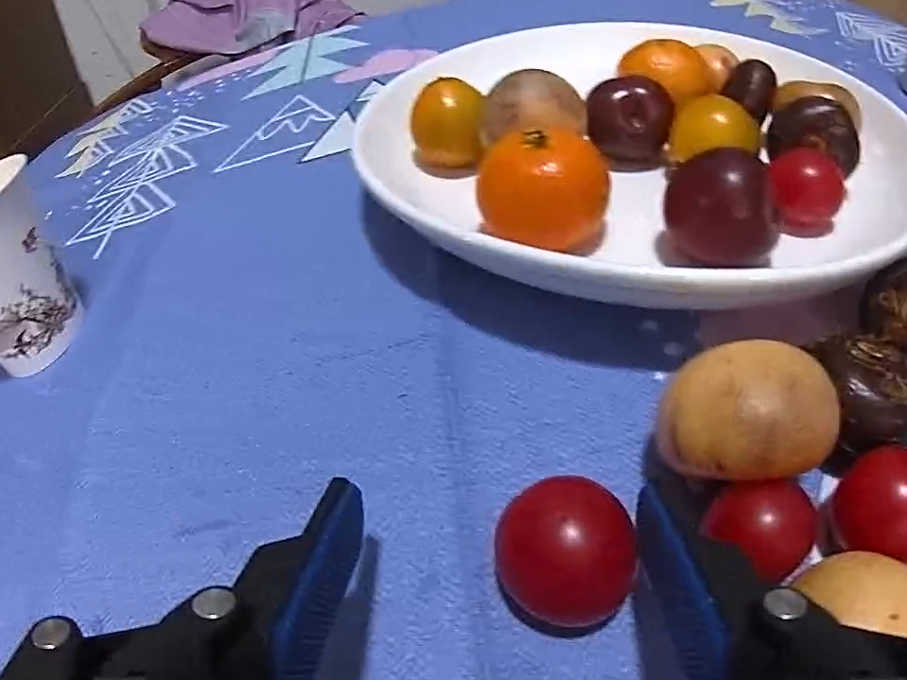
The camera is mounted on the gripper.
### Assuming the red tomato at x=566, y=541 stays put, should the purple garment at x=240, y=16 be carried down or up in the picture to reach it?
Down.

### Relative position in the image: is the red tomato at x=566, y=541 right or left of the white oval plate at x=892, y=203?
Left.

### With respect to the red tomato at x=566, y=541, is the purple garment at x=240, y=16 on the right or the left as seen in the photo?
Left.

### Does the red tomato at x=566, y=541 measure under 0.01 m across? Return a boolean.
False

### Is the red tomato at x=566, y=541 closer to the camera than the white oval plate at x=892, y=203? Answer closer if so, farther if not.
Closer.

